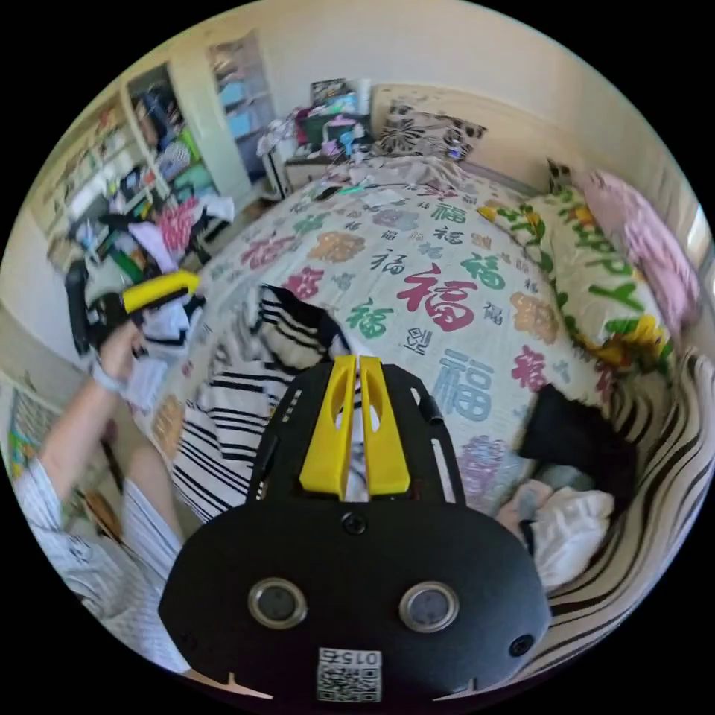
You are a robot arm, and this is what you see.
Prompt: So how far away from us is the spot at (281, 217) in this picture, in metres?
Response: 0.719 metres

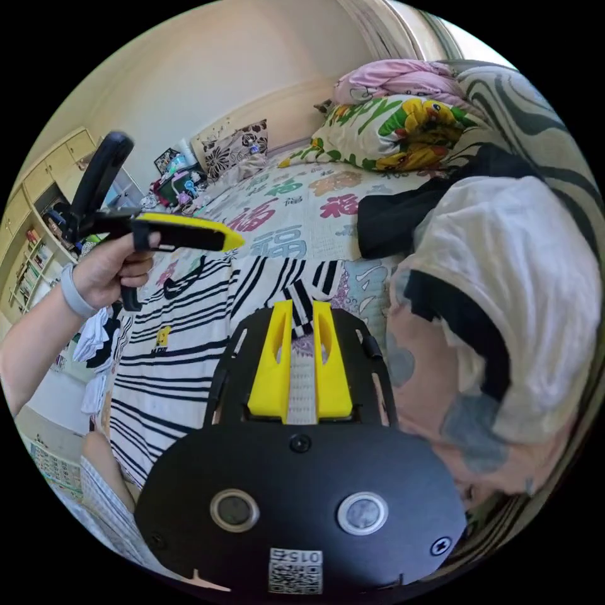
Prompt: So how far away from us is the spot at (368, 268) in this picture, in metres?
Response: 0.239 metres

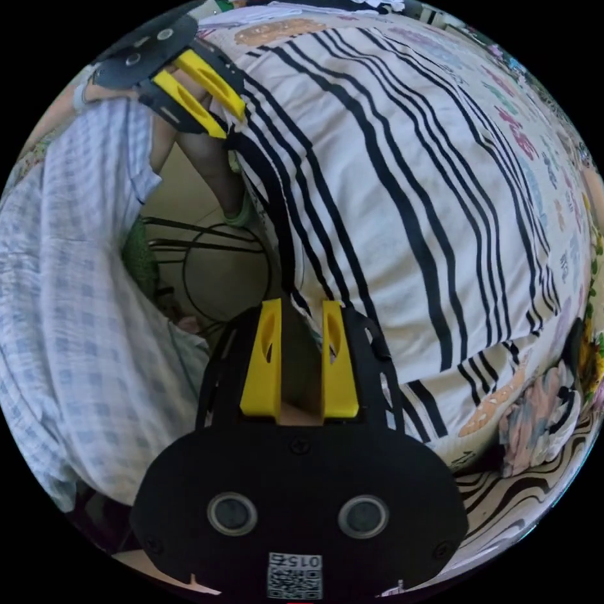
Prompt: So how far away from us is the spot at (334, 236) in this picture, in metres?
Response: 0.111 metres

